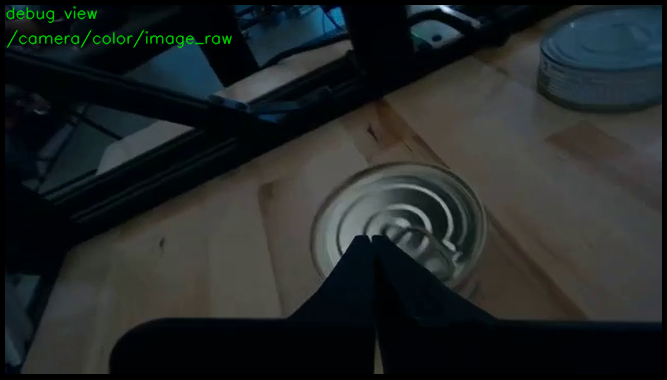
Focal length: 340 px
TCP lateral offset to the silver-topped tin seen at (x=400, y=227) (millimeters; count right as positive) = 19
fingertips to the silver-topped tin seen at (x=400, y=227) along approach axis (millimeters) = 47
